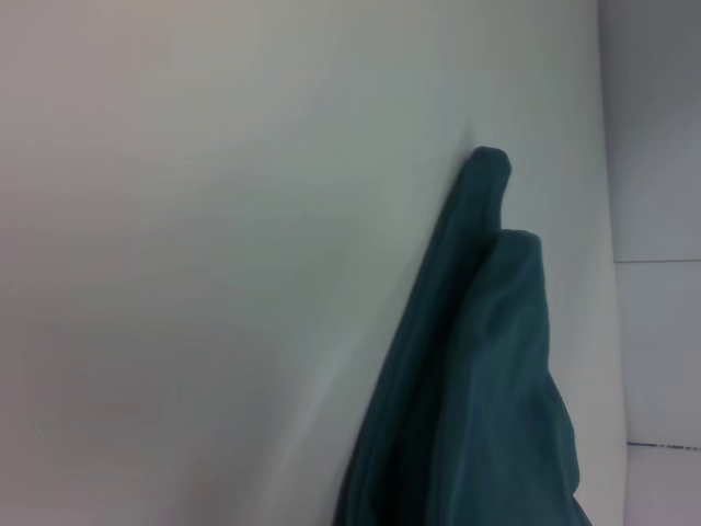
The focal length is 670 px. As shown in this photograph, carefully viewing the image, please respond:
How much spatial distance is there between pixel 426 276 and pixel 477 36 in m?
0.140

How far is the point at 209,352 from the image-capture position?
0.129 m

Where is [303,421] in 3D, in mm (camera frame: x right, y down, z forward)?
(-9, 37, 162)

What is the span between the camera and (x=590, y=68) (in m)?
0.759

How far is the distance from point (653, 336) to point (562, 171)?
22.98 inches

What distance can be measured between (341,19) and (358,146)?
3.4 centimetres

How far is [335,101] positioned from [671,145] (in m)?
0.811

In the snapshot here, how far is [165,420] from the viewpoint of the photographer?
4.65 inches

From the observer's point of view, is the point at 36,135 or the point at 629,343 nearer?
the point at 36,135

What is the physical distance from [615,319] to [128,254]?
0.966 metres

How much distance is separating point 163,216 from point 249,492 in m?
0.062

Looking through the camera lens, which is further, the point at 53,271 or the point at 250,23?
the point at 250,23

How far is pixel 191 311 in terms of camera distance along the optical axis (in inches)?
4.91

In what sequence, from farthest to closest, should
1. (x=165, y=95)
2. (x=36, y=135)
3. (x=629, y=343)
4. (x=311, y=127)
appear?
1. (x=629, y=343)
2. (x=311, y=127)
3. (x=165, y=95)
4. (x=36, y=135)

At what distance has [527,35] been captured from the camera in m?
0.421

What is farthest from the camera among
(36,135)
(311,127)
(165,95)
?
(311,127)

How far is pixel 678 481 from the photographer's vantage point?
1081 mm

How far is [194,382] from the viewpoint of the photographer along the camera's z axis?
12.5cm

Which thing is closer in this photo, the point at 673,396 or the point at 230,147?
the point at 230,147

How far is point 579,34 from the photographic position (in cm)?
67.2

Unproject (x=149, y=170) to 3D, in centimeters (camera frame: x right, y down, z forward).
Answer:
(-3.3, -1.7, 11.5)

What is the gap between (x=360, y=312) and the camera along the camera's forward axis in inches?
7.56

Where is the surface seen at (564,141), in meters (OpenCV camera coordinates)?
(0.186, -0.105, 0.565)
